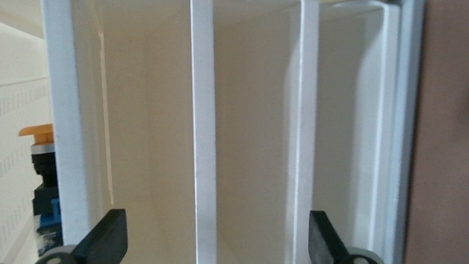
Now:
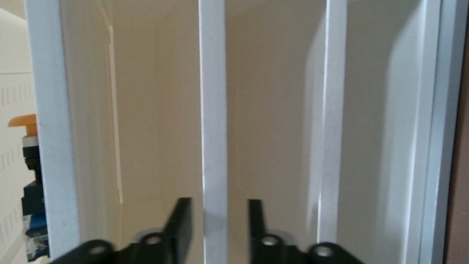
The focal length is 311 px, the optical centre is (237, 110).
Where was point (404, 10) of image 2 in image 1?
[370, 31]
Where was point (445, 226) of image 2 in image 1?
[405, 218]
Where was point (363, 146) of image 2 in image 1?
[337, 148]
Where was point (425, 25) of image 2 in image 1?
[386, 45]
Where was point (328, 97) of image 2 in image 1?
[303, 108]
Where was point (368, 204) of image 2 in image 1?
[341, 201]
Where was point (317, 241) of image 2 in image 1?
[294, 233]
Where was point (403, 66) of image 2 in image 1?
[369, 79]
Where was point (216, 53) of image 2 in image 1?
[206, 73]
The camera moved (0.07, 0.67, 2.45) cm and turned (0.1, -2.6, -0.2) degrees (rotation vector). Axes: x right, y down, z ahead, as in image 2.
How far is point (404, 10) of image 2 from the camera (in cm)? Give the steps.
In image 1: (370, 31)
Lens distortion: small
Without the rotation = (370, 31) rotated by (-0.1, 2.6, 0.2) degrees = (387, 30)
Parallax in y = 30 - 10 = 20 px
Pixels from centre = 30 - 110 = -80 px
Depth = (focal length * move down - pixels from centre * move ahead) / parallax = (311 * 0.67 - (-80) * 2.45) / 20 = (208.37 - (-196)) / 20 = 404.37 / 20 = 20.2 cm
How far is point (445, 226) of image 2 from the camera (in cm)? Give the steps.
In image 1: (405, 218)
Lens distortion: small
Without the rotation = (405, 218) rotated by (-0.1, 2.6, 0.2) degrees = (423, 222)
Parallax in x = 423 - 445 = -22 px
Pixels from centre = 423 - 237 = 186 px
Depth = (focal length * move right - pixels from centre * move ahead) / parallax = (311 * 0.07 - 186 * 2.45) / (-22) = (21.77 - 455.7) / (-22) = -433.93 / (-22) = 19.7 cm
